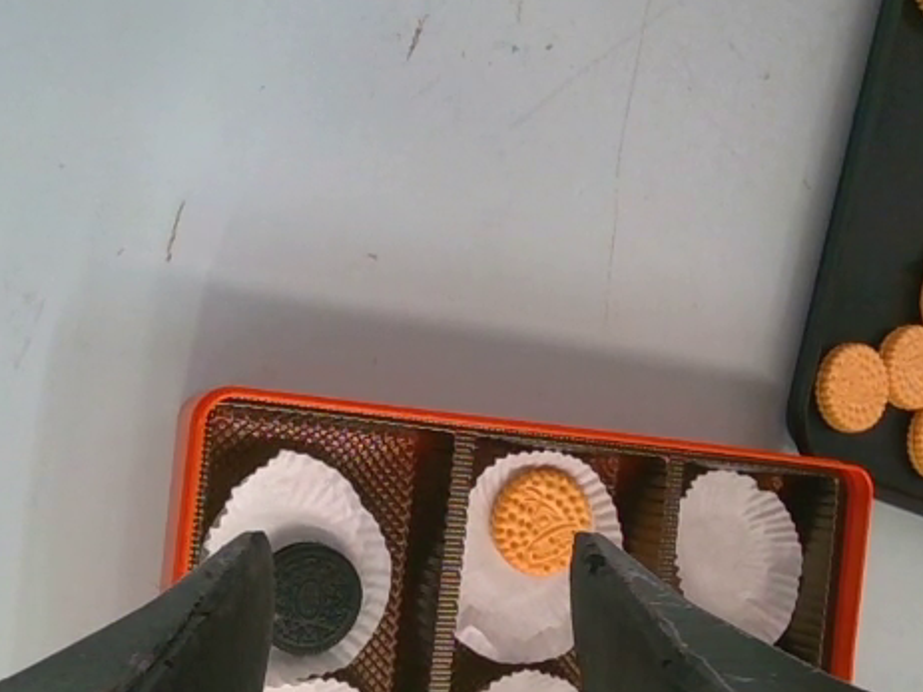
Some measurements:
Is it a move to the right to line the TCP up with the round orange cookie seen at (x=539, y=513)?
Yes
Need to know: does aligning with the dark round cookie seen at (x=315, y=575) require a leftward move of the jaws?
Yes
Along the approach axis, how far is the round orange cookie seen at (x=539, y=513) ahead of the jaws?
The round orange cookie seen at (x=539, y=513): 14.6 cm.
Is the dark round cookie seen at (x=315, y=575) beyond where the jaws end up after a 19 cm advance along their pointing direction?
No
